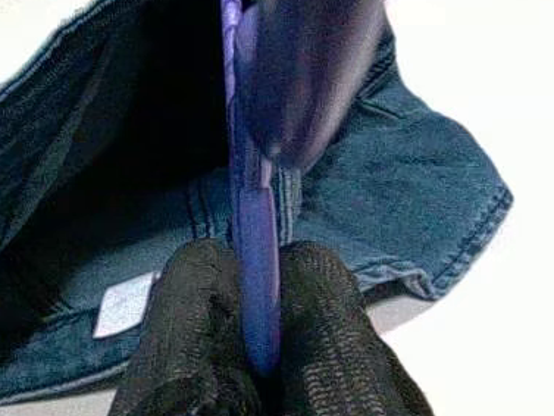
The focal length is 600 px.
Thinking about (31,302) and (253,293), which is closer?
(253,293)

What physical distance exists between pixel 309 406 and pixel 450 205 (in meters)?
0.234

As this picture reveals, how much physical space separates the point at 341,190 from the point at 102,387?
150 mm

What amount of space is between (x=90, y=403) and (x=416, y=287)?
0.440 ft

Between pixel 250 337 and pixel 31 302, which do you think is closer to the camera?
pixel 250 337

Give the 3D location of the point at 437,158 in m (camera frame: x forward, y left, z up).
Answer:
(0.306, -0.079, 0.025)

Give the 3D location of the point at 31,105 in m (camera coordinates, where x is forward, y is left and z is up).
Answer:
(0.152, 0.065, 0.028)

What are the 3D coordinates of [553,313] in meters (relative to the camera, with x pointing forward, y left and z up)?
(0.236, -0.104, -0.041)

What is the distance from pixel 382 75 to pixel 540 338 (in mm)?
181

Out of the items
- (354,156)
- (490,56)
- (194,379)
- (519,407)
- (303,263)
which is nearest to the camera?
(194,379)

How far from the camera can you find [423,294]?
24.4 cm

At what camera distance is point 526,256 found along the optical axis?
0.867 feet

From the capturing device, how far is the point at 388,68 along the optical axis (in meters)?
0.357

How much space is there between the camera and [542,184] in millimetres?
310

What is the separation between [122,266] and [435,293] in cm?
12.8

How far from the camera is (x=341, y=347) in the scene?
66mm

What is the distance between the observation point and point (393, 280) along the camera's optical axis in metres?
0.243

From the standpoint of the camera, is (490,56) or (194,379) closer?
(194,379)

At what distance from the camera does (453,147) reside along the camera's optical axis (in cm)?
30.9

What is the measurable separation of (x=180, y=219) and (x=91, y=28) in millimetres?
135

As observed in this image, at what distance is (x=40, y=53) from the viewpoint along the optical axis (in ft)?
0.463

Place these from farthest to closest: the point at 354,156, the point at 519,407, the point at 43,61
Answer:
the point at 354,156
the point at 519,407
the point at 43,61

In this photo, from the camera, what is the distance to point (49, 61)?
0.142 metres
